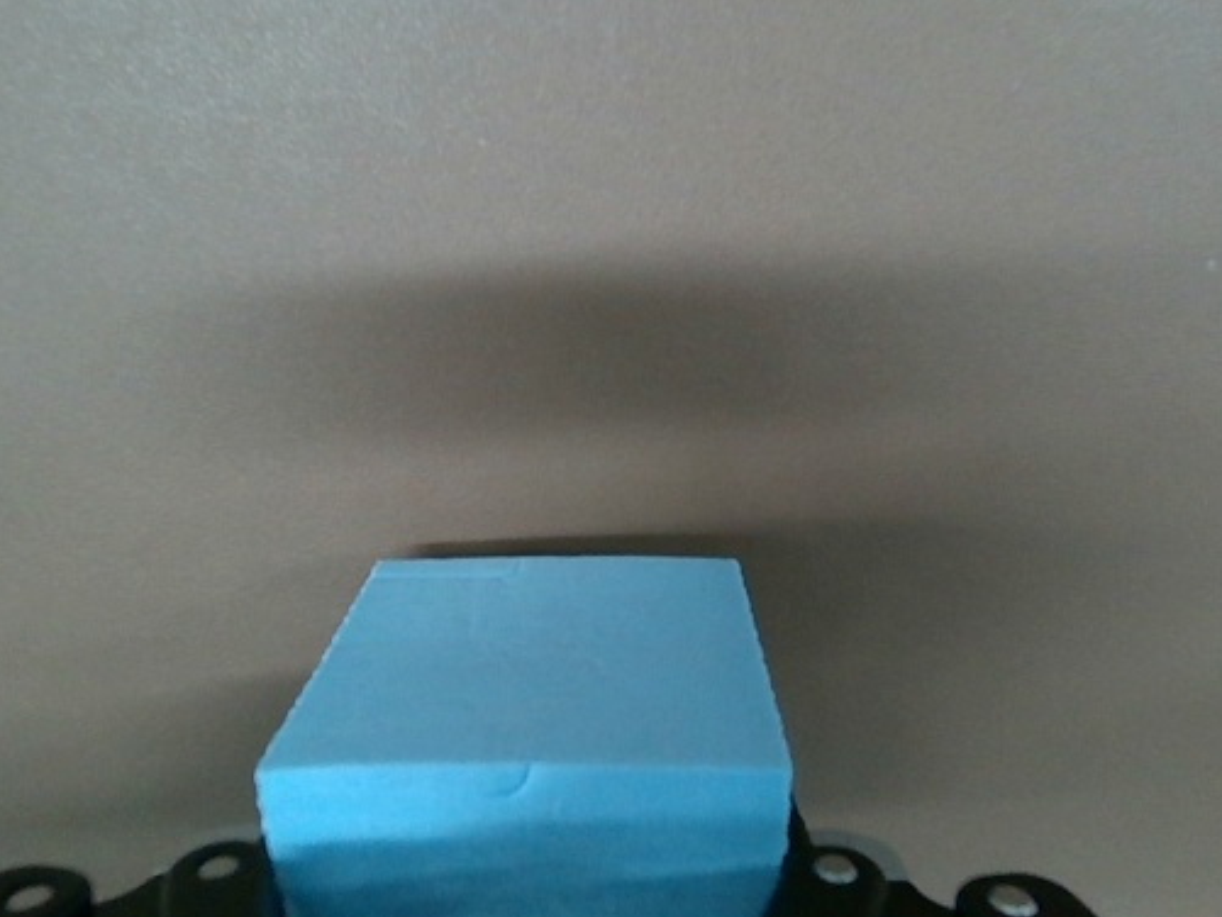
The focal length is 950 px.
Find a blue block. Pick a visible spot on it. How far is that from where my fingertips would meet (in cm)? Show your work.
Where the fingertips would meet: pixel (553, 775), depth: about 16.4 cm
Blue block: pixel (525, 779), depth: about 10.9 cm
Forward = object depth - fingertip depth = 10.9 - 16.4 = -5.5 cm
Right of the fingertips: about 0.0 cm
Down from the fingertips: about -2.1 cm
Straight-line distance = sqrt(forward^2 + right^2 + down^2) = sqrt((-5.5)^2 + 0.0^2 + (-2.1)^2) = 5.9 cm
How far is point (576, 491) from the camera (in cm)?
18.0
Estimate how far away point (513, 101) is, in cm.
16.0
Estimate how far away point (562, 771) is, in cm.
10.8
